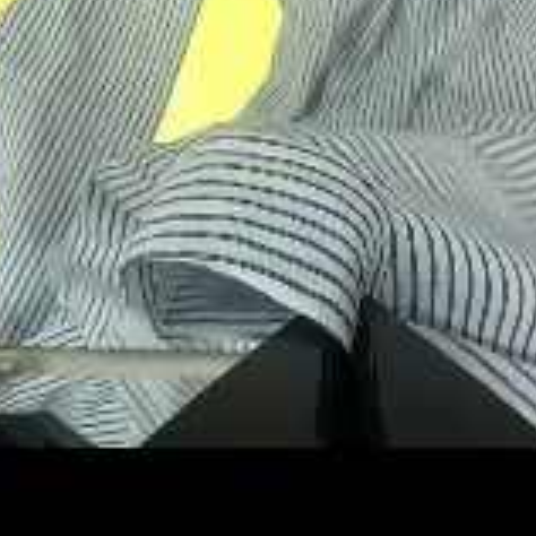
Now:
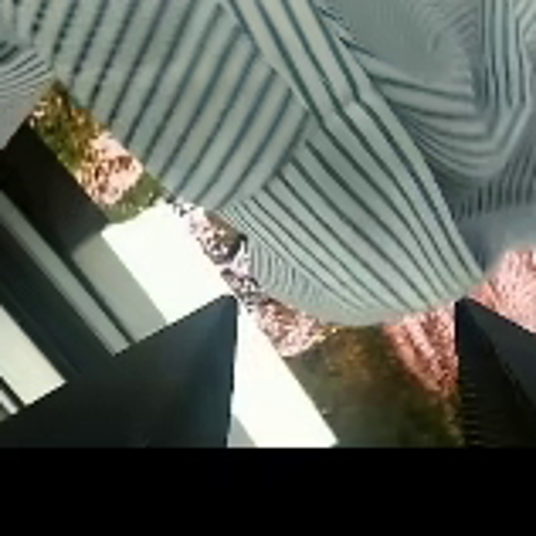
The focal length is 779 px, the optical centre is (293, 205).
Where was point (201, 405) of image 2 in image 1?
on the gripper
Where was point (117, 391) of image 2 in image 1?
on the gripper
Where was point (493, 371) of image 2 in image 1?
on the gripper
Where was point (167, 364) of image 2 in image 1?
on the gripper
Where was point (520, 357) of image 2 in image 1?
on the gripper
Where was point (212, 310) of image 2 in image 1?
on the gripper
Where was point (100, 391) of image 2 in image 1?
on the gripper
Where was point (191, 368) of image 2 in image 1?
on the gripper
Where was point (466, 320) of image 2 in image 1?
on the gripper
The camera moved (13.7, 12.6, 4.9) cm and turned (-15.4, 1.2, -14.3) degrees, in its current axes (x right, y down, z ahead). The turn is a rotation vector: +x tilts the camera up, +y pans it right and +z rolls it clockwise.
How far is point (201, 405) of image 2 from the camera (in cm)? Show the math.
Same point in image 1: it moves with the camera, so can't triangulate
Estimated depth: about 14.1 cm
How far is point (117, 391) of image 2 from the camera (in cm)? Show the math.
Same point in image 1: it moves with the camera, so can't triangulate
Estimated depth: about 11.7 cm
